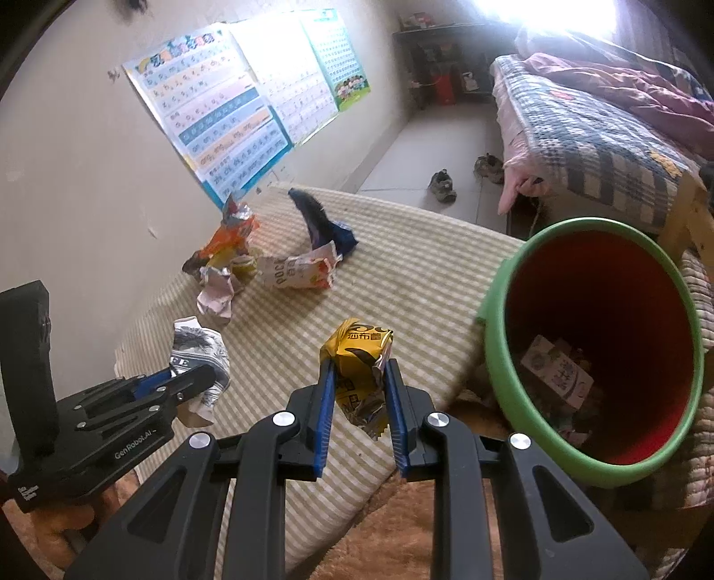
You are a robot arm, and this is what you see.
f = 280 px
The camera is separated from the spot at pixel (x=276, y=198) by 513mm.
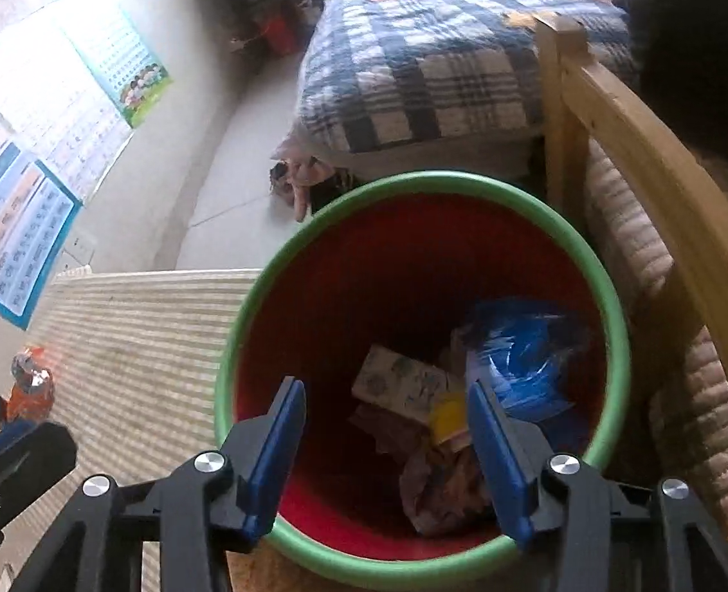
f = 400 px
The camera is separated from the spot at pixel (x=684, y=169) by 141mm.
